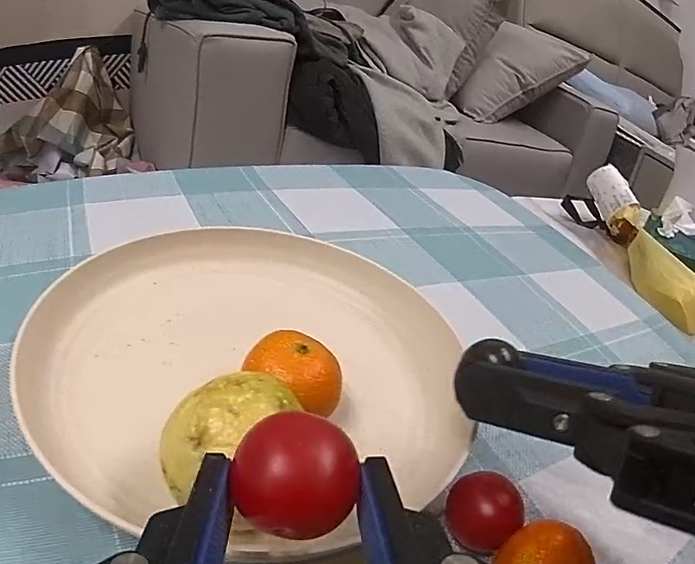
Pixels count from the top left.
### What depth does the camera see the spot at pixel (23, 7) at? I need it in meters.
About 1.09 m.

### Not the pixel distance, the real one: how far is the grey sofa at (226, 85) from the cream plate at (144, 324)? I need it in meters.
About 0.71 m.

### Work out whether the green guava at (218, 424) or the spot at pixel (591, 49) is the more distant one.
The spot at pixel (591, 49).

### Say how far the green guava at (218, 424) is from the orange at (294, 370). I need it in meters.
About 0.05 m.

